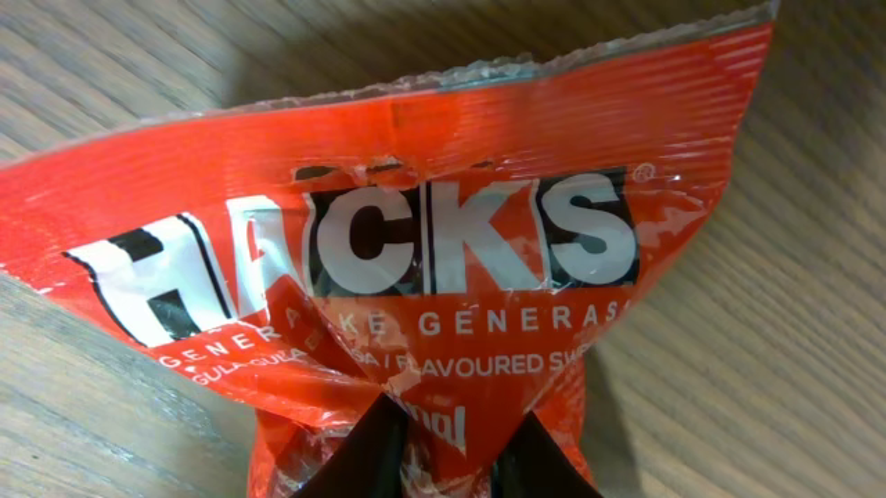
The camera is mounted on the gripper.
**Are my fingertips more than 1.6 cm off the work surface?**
Yes.

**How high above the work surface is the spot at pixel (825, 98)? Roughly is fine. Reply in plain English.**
It's 0 cm up.

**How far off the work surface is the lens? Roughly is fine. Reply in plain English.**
It's 10 cm up.

